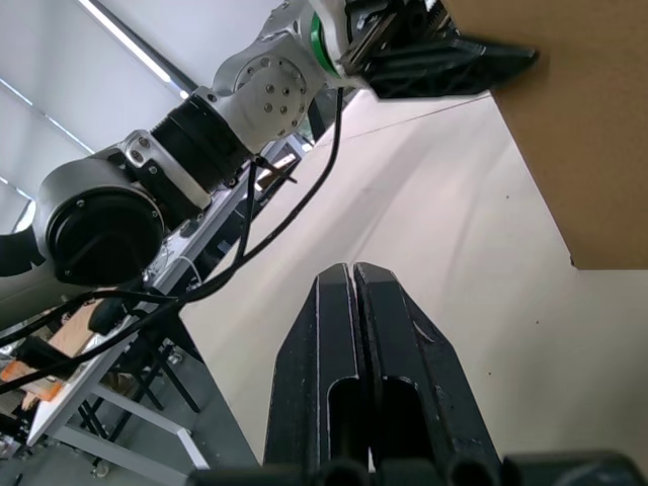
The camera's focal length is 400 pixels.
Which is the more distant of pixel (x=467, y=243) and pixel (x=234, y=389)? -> The farther one is pixel (x=234, y=389).
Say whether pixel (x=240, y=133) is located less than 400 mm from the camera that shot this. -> Yes
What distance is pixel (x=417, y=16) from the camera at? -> 200 mm or so.
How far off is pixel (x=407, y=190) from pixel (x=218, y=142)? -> It's about 190 mm.
